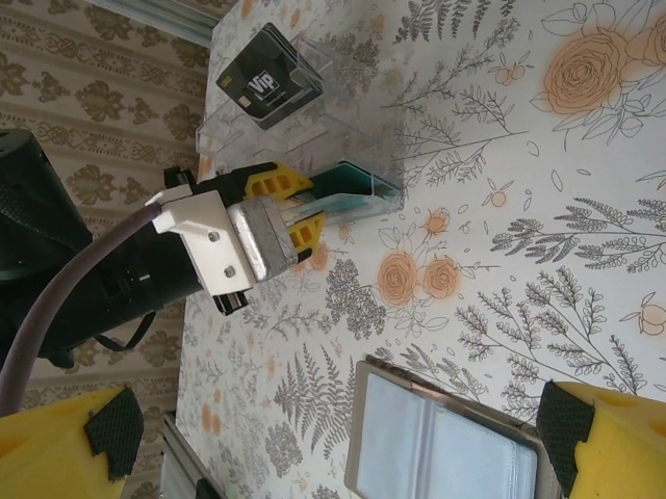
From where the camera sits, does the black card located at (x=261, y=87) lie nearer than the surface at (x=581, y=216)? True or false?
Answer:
false
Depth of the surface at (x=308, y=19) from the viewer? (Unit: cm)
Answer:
about 44.6 cm
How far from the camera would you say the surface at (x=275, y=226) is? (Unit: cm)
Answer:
about 21.0 cm
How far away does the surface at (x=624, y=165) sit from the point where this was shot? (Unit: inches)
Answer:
about 7.6 in
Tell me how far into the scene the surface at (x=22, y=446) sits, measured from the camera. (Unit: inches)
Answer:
about 2.6 in
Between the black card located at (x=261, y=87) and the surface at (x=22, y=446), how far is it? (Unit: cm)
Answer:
about 28.5 cm
